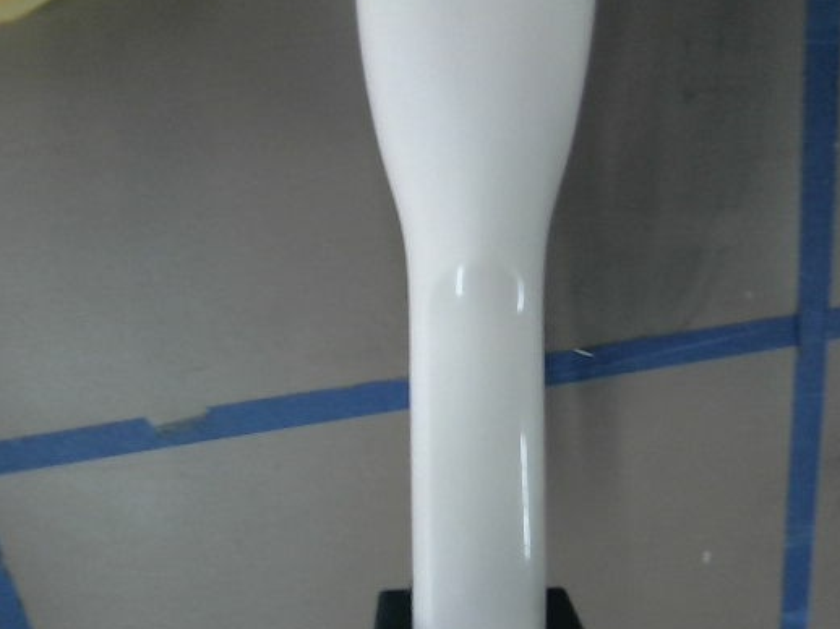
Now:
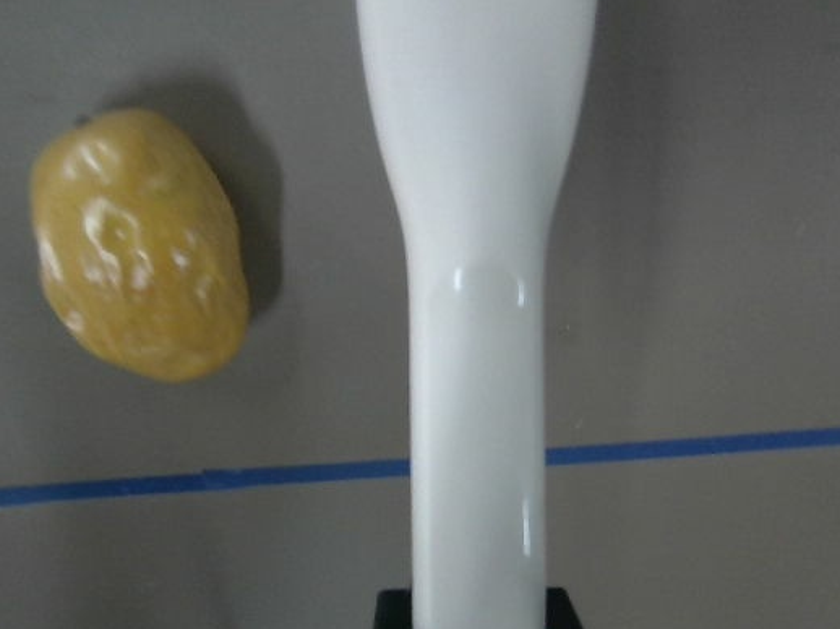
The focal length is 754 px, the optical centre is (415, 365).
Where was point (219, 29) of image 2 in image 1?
out of view
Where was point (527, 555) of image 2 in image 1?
moved
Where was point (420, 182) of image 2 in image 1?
moved
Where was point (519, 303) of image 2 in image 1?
moved
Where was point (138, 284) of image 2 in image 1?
out of view
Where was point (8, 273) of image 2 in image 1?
out of view
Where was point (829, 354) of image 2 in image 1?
out of view
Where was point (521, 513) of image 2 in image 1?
moved
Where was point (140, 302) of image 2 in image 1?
out of view
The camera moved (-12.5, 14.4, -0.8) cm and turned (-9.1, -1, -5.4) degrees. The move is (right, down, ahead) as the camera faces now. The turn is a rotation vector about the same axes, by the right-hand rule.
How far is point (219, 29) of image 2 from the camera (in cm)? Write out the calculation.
Match in image 1: out of view, so can't triangulate
Estimated depth ≈ 24.1 cm
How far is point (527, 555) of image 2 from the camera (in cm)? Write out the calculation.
Match in image 1: it moved, so can't triangulate
Estimated depth ≈ 13.3 cm
